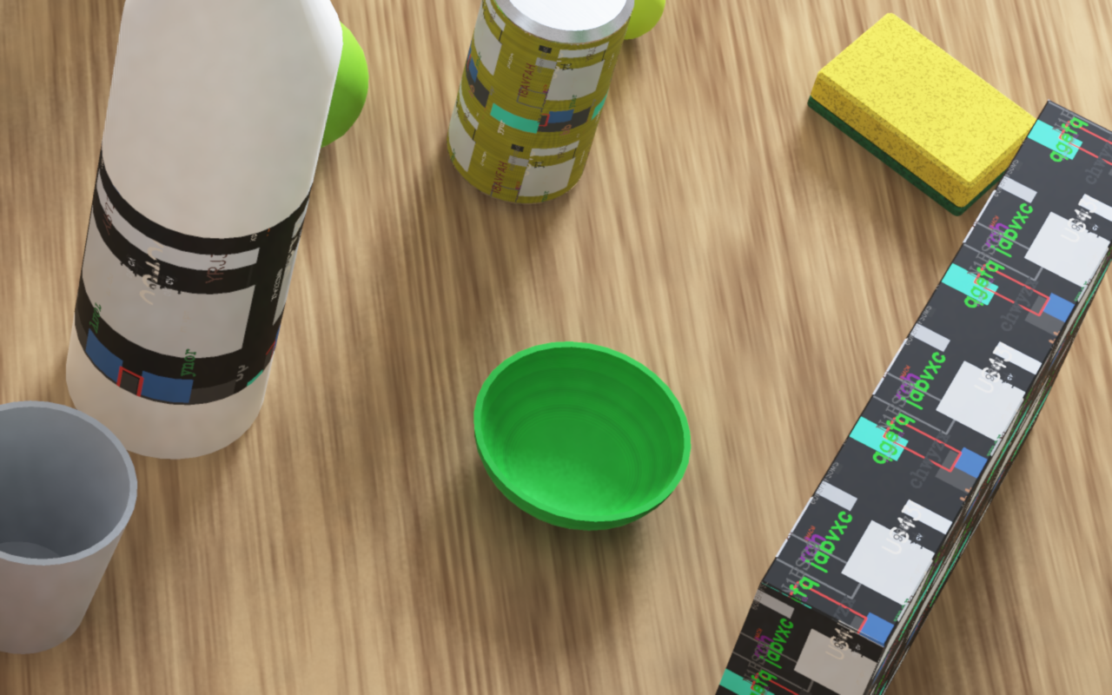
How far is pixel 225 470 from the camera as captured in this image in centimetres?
183.9

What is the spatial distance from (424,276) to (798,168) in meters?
0.200

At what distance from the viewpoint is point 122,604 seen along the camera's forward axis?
70.37 inches

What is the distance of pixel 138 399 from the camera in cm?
180.6

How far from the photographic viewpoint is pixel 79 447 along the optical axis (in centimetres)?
174.8

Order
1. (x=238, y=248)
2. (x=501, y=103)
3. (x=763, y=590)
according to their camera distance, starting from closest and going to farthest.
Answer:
(x=763, y=590)
(x=238, y=248)
(x=501, y=103)

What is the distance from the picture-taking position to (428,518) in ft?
6.049

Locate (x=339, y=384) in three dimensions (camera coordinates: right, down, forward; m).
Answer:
(-0.096, 0.016, 1.878)

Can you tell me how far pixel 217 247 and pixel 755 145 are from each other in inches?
14.74

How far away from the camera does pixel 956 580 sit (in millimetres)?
1877

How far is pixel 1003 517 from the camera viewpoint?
6.244 ft

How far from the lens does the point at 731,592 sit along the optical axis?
1850 millimetres

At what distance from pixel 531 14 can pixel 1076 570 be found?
347 millimetres

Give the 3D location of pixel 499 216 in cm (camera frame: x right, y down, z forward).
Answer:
(-2.6, -6.0, 195.4)

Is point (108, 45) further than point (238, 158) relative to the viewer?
Yes

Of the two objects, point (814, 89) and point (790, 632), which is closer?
point (790, 632)

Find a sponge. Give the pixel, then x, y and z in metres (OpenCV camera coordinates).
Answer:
(921,113), at (0.173, -0.111, 2.008)

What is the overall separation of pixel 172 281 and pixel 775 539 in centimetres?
30.8
